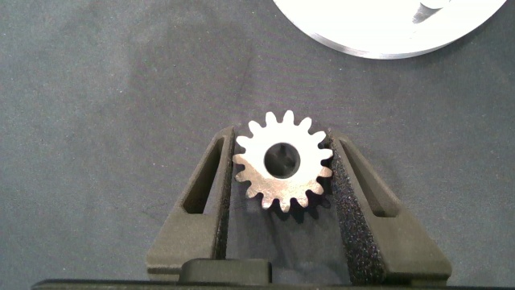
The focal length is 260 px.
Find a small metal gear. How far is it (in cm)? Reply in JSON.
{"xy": [282, 158], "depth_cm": 12.7}
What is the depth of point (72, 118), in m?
0.14
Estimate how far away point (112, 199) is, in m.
0.14
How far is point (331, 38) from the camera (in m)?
0.13
